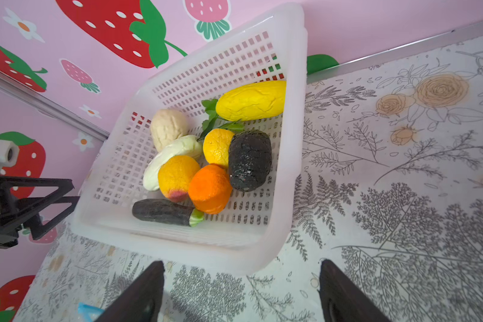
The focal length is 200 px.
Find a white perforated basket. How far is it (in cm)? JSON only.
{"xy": [224, 67], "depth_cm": 31.1}
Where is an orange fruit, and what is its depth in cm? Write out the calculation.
Location: (209, 186)
Endpoints: (191, 180), (229, 197)
Apparent size = √((229 - 191)² + (197 - 180)²) = 42 px
True size ≈ 5.5 cm
Depth = focal length × true size / apparent size = 200 × 5.5 / 42 = 26.2 cm
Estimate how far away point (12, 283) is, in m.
0.560
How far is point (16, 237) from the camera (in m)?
0.277
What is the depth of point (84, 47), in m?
0.412
